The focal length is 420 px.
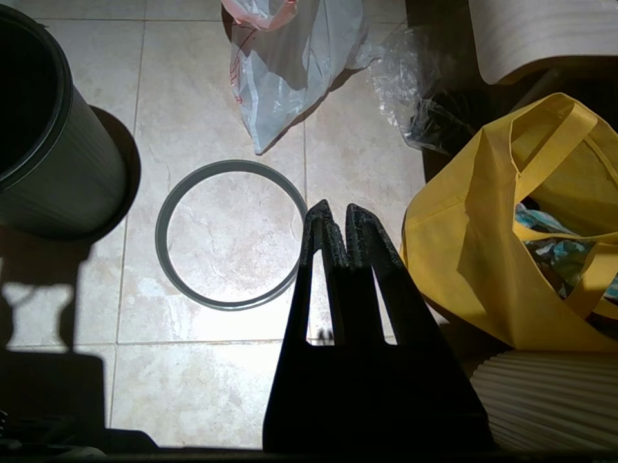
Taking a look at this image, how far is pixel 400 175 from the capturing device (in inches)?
29.56

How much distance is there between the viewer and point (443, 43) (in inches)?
29.60

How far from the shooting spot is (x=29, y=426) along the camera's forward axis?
0.553 m

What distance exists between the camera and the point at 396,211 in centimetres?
73.7

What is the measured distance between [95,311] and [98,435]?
0.185m

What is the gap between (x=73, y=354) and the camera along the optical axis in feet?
2.110

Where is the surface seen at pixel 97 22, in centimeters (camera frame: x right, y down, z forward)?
(-40.5, -40.0, 79.0)

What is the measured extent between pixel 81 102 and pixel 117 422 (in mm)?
461

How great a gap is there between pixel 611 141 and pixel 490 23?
158 mm

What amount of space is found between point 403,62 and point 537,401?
1.996 ft

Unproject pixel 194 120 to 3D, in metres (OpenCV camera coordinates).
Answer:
(-0.208, -0.200, 0.749)

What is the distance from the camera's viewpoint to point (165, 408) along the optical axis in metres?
0.628

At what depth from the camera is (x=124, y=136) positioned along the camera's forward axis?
2.413 ft

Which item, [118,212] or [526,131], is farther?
[118,212]

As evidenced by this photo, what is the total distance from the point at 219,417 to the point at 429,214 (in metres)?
0.445

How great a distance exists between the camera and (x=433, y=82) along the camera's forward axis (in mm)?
737

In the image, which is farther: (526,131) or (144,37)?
(144,37)

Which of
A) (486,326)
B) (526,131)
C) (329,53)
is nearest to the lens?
(526,131)

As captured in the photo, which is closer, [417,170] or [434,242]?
[434,242]

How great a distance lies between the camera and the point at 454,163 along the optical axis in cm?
54.4

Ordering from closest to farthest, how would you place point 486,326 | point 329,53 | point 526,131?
1. point 526,131
2. point 486,326
3. point 329,53

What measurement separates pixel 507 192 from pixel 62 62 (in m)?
0.521

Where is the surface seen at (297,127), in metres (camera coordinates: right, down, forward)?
(-0.021, -0.190, 0.759)
